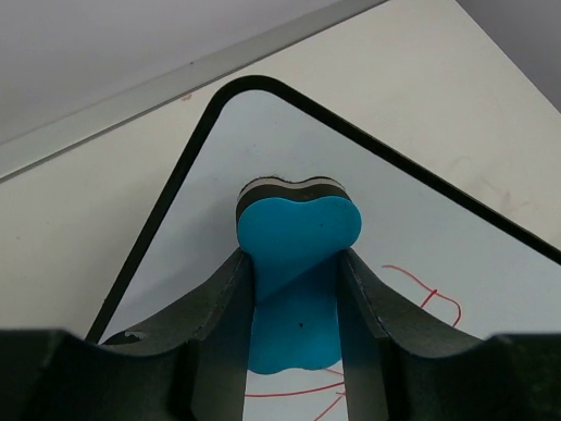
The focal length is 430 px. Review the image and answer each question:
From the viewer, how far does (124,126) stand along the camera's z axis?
318mm

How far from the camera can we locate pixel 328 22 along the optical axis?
0.450m

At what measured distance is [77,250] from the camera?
26.7 cm

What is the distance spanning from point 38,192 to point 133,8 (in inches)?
5.29

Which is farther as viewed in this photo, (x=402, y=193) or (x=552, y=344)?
(x=402, y=193)

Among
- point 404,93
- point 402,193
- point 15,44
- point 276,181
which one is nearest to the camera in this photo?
point 276,181

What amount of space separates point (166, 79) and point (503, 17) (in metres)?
0.459

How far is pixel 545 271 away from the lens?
7.54 inches

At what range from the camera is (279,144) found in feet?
0.588

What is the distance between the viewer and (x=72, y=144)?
0.302 metres

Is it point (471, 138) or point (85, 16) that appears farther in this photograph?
point (471, 138)

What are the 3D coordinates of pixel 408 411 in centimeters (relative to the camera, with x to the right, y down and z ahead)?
(1.8, 2.8, 5.8)

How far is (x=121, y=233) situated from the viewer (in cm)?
28.1

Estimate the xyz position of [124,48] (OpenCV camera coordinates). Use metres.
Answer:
(-0.111, -0.116, 0.307)

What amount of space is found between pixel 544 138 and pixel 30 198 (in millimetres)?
517

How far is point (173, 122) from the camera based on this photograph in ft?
1.086

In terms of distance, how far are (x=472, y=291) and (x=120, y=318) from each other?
0.524 feet

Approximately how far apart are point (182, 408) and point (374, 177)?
14.0 cm

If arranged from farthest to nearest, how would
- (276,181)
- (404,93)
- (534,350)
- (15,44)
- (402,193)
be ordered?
(404,93), (15,44), (402,193), (276,181), (534,350)

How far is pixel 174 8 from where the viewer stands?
30.9 cm

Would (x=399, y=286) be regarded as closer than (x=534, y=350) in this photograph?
No

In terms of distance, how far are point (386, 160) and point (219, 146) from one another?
7.1cm

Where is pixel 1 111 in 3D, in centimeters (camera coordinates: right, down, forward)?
(-17.5, -6.2, 27.2)
